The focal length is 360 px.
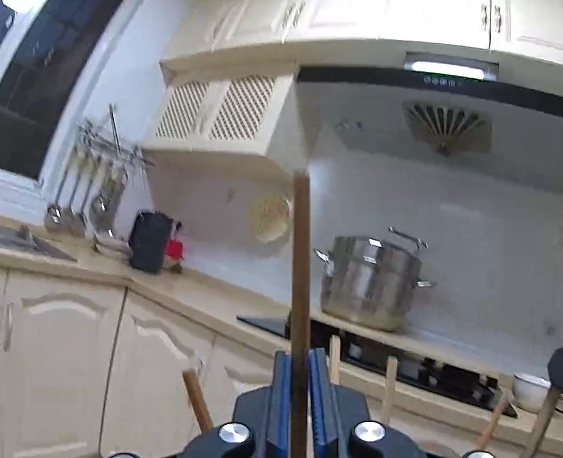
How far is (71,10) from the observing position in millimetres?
1214

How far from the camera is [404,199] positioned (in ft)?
4.140

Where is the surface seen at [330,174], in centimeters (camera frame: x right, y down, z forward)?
(19.4, -22.0, 142.2)

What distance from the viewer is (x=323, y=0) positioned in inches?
48.00

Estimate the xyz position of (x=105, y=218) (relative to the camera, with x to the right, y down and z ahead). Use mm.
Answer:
(-835, -70, 1570)

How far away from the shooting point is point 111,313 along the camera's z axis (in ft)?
3.534

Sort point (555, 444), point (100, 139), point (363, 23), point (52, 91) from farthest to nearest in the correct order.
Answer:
1. point (100, 139)
2. point (52, 91)
3. point (363, 23)
4. point (555, 444)

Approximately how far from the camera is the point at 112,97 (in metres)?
1.490

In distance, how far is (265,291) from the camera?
4.690 feet

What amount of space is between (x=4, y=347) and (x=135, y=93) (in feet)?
4.218

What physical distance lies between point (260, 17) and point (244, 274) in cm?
111.5

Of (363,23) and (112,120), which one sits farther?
(112,120)

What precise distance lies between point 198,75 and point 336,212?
932 millimetres

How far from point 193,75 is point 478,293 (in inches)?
60.89

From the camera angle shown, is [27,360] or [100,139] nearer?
[27,360]

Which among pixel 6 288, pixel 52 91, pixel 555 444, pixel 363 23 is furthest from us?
pixel 52 91

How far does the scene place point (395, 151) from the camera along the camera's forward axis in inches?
51.76

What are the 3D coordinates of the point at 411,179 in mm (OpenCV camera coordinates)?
(478, -191, 1265)

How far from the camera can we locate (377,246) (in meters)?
0.945

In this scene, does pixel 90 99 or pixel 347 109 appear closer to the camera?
pixel 347 109

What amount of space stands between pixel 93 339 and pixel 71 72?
1.180m

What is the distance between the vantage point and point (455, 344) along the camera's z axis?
106.3 cm

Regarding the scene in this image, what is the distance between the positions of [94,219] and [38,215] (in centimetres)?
28.2
